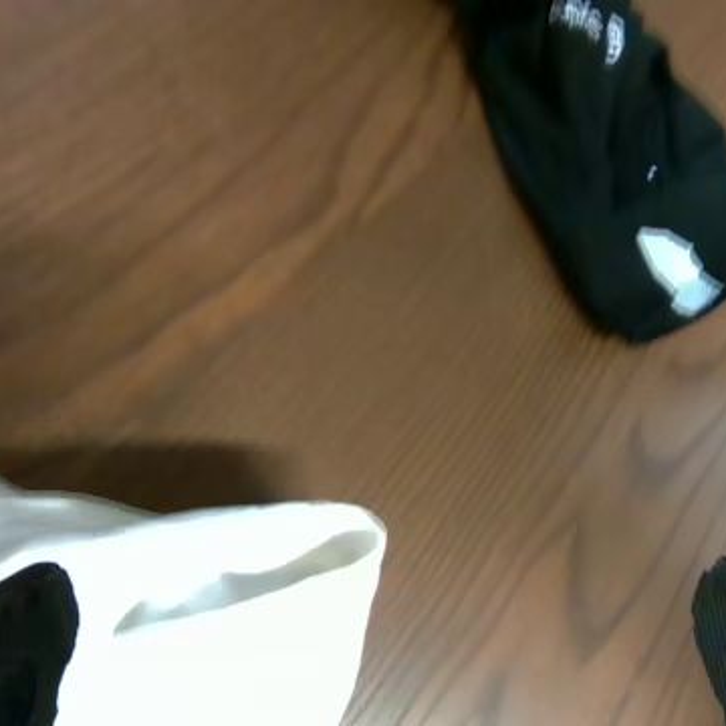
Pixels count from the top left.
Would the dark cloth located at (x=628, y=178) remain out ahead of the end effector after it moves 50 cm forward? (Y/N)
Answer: N
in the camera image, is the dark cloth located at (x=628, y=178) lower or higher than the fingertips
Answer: higher
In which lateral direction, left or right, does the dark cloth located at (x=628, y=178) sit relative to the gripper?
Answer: right
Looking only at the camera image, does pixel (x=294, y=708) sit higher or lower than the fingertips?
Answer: lower
